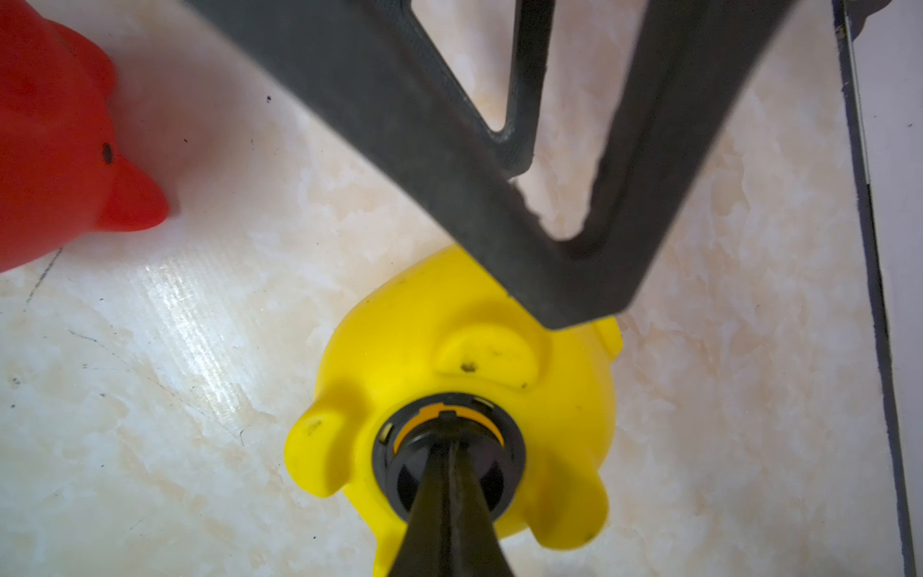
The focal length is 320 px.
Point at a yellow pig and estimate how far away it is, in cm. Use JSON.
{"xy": [398, 350], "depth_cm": 9.3}
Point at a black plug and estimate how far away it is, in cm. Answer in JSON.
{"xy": [498, 475], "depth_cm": 9.4}
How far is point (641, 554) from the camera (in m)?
0.231
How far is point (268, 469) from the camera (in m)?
0.183
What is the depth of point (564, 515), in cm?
9.8
